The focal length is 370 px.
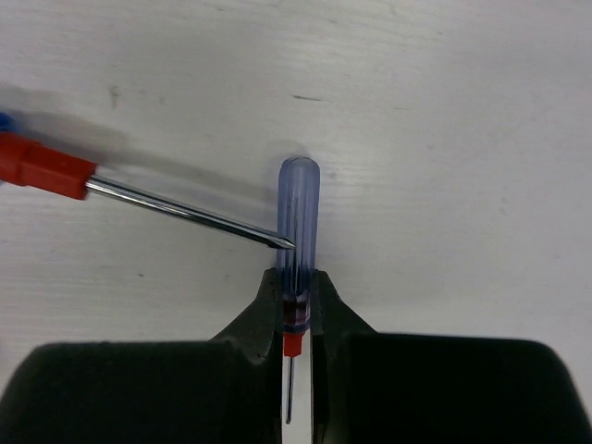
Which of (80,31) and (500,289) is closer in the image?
(80,31)

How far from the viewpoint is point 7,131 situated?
0.107 metres

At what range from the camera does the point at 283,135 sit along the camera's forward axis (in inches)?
5.11

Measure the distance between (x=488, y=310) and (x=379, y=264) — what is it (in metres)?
0.068

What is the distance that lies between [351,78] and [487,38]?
0.051m

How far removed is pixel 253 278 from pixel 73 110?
0.288 feet

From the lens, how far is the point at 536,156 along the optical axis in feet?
0.488

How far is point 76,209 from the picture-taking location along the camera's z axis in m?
0.129

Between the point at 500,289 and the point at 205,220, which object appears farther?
the point at 500,289

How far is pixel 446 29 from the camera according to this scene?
0.123 m

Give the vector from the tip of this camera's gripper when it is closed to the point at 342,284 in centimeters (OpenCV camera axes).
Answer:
(2.0, 0.3, 1.1)

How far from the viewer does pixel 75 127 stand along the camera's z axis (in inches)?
4.65

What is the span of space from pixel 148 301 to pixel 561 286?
196 millimetres

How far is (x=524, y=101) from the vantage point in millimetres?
138

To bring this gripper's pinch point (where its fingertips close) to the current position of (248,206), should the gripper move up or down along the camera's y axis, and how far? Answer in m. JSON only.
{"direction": "up", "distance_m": 0.030}

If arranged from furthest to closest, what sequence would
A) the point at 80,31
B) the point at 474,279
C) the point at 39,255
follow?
the point at 474,279 → the point at 39,255 → the point at 80,31

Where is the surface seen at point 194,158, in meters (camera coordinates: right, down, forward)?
(-0.037, -0.023, 0.128)

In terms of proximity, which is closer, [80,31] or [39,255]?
[80,31]

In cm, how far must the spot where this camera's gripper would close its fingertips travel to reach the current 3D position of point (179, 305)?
5.0

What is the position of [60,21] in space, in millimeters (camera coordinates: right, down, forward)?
(-71, -60, 106)

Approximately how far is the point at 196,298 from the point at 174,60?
9.1 cm

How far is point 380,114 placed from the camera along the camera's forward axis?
132 mm

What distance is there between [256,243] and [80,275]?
0.069 m

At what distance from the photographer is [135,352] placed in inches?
1.34

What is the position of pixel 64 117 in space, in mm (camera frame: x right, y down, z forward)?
(-76, -34, 116)

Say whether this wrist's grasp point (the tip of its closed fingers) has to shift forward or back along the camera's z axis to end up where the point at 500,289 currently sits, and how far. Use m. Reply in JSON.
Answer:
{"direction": "forward", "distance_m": 0.027}

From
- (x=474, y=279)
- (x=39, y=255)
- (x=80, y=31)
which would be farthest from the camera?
(x=474, y=279)
